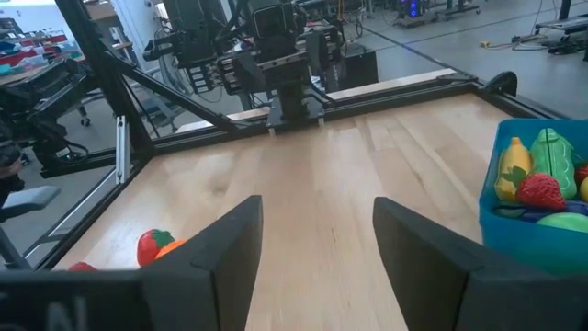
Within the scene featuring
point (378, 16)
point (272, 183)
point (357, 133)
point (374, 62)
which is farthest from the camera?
point (378, 16)

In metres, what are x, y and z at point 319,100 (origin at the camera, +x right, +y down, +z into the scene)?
(0.060, -0.145, 0.675)

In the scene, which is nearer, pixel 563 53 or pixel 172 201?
pixel 172 201

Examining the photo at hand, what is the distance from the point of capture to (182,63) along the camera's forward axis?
79.20 inches

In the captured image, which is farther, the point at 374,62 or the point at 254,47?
the point at 374,62

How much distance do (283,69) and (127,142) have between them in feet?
1.373

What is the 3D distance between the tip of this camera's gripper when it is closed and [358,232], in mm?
251

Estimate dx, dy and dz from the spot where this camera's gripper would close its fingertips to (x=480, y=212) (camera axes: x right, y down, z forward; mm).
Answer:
(147, 22, 139)

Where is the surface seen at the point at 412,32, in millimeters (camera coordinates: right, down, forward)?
(1890, -2091, 4680)

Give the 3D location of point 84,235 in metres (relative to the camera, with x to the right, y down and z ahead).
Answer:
(-0.335, 0.115, 0.475)

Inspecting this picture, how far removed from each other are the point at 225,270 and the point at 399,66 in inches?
151.69

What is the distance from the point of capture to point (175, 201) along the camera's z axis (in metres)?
0.505

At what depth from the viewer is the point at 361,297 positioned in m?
0.272

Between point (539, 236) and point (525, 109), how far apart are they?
0.332 metres

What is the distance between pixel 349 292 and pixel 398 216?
21.6cm

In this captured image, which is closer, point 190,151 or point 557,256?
point 557,256

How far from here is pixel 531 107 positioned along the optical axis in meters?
0.465

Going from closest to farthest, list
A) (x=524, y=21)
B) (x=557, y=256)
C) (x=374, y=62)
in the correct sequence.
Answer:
(x=557, y=256) < (x=374, y=62) < (x=524, y=21)

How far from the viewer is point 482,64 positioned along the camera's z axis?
10.236 ft

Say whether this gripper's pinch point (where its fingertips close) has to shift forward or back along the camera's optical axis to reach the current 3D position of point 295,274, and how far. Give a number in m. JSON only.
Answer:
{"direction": "forward", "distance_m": 0.203}

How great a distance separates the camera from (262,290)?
304 millimetres

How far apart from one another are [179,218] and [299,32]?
33.9 centimetres

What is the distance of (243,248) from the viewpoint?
0.239 feet

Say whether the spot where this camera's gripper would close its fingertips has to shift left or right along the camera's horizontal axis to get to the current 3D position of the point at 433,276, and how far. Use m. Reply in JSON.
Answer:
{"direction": "right", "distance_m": 0.024}

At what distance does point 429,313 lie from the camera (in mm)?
75

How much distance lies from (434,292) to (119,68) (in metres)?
0.707

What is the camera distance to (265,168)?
1.746 feet
